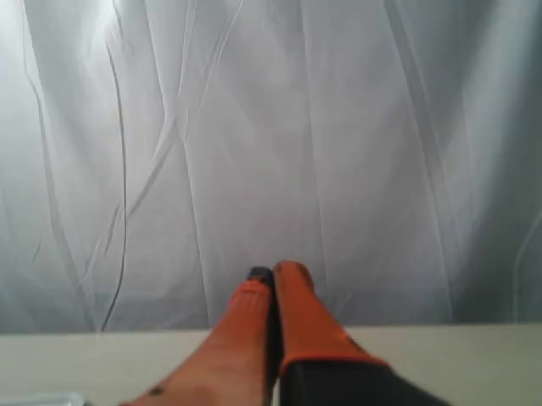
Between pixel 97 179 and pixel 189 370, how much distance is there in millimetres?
851

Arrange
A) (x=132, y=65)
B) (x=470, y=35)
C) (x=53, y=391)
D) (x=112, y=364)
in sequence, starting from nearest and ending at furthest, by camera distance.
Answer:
(x=53, y=391)
(x=112, y=364)
(x=470, y=35)
(x=132, y=65)

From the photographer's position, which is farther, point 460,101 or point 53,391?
point 460,101

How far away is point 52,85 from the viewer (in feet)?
2.68

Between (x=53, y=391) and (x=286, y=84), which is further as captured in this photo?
(x=286, y=84)

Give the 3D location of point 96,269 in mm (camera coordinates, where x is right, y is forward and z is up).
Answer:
(-368, 896, -180)

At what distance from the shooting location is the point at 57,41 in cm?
79.7

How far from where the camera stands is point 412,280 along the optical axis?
2.599 ft

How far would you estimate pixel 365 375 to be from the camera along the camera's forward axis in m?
0.07

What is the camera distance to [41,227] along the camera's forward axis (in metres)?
0.90

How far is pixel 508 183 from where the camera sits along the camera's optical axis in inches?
28.91

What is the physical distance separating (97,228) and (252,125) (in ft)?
1.30

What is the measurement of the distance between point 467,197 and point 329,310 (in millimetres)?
337

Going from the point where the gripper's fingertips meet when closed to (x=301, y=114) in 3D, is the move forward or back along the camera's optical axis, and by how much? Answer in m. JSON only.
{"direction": "forward", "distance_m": 0.646}

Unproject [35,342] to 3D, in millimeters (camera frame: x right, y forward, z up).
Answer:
(-407, 734, -274)

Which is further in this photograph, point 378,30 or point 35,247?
point 35,247

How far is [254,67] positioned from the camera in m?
0.76

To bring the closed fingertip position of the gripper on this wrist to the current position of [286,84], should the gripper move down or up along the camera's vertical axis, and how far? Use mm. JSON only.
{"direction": "up", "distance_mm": 217}

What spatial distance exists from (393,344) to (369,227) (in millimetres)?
222

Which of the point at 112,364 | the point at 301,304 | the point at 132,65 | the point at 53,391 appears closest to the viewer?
the point at 301,304

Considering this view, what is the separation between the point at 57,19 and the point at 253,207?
20.11 inches

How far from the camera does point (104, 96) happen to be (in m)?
0.81

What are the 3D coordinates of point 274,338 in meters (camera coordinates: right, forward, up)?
(0.001, 0.105, -0.039)

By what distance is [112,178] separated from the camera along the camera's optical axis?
846 millimetres

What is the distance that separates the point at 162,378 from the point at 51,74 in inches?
23.58

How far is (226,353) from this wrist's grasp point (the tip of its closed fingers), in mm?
46

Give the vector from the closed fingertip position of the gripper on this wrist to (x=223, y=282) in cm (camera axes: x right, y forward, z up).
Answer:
(-9.7, 73.4, -16.6)
